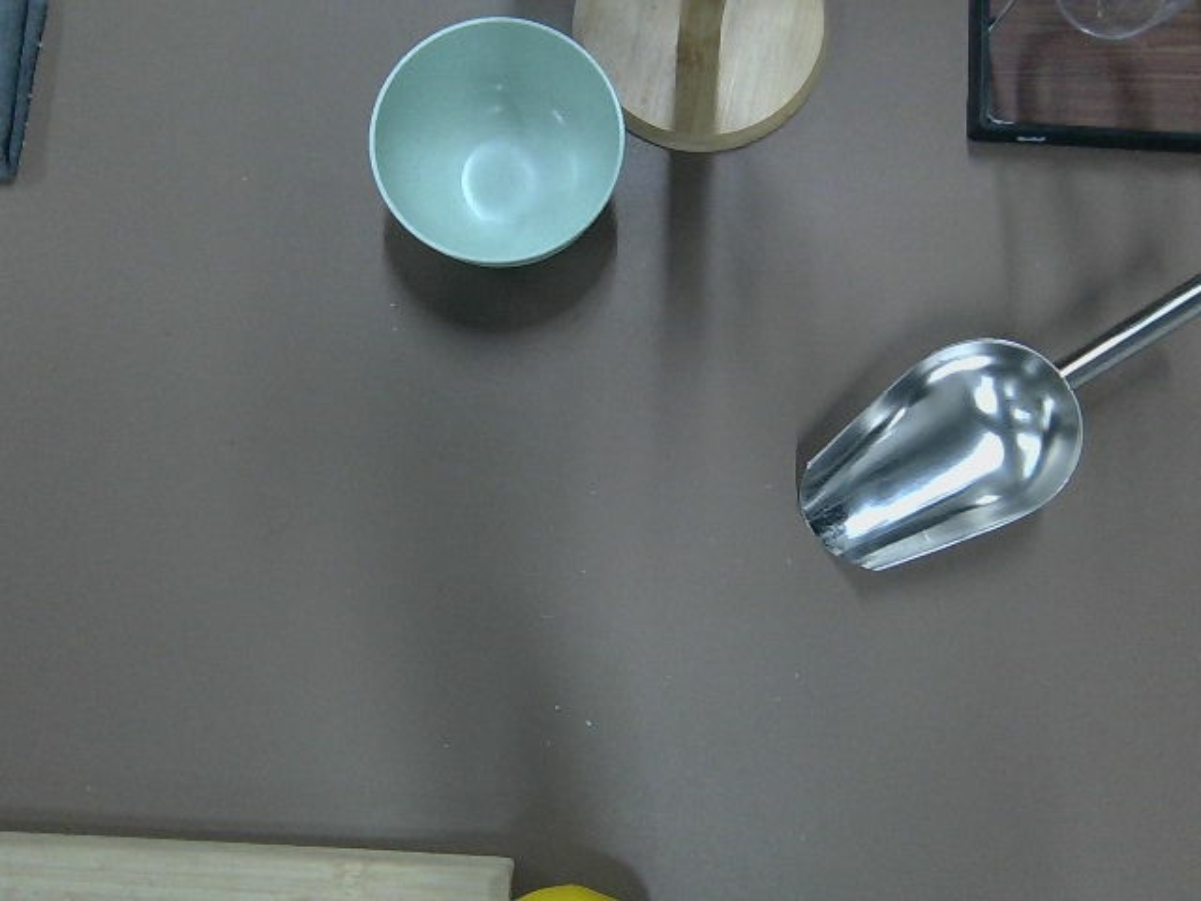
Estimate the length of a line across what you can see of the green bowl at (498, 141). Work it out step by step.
Physical size ~ 13.5 cm
Edge pixels: (368, 143), (625, 143)
Apparent size = 625 - 368 = 257 px
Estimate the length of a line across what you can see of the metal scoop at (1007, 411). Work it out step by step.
Physical size ~ 9.4 cm
Edge pixels: (979, 339), (1043, 505)
Apparent size = sqrt((1043 - 979)**2 + (505 - 339)**2) = 178 px
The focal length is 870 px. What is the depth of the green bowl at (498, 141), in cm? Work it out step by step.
Depth = focal length * physical size / apparent size = 870 * 13.5 / 257 = 45.7 cm
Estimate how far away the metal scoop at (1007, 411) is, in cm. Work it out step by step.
Depth = focal length * physical size / apparent size = 870 * 9.4 / 178 = 45.9 cm
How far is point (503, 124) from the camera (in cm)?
50.4
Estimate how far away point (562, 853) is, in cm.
47.3
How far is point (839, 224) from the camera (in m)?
0.51
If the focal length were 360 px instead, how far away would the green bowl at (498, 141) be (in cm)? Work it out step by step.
Depth = focal length * physical size / apparent size = 360 * 13.5 / 257 = 18.9 cm
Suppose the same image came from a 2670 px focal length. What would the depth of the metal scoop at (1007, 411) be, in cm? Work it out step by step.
Depth = focal length * physical size / apparent size = 2670 * 9.4 / 178 = 141.0 cm
